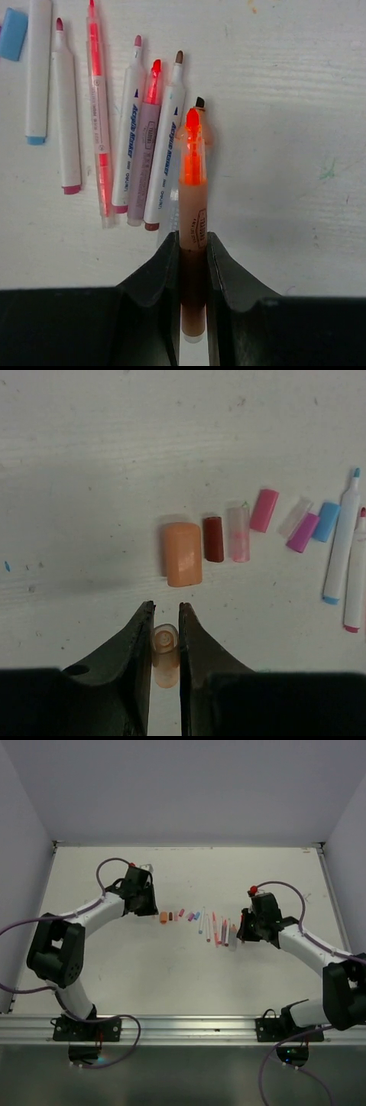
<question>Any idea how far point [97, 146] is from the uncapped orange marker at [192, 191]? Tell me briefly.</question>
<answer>distance from point [97, 146] to the uncapped orange marker at [192, 191] is roughly 114 mm</answer>
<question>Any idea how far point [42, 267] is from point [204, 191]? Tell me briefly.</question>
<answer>distance from point [42, 267] to point [204, 191] is roughly 197 mm</answer>
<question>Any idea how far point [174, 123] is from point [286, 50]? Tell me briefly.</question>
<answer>distance from point [174, 123] to point [286, 50] is roughly 74 mm</answer>
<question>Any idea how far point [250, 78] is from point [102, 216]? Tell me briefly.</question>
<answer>distance from point [250, 78] to point [102, 216] is roughly 135 mm</answer>
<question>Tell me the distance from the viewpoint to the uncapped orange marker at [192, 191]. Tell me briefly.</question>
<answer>The camera is separated from the uncapped orange marker at [192, 191] by 103 mm.</answer>
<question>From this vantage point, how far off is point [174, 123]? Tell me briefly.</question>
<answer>Looking through the camera, point [174, 123] is about 180 mm away.</answer>
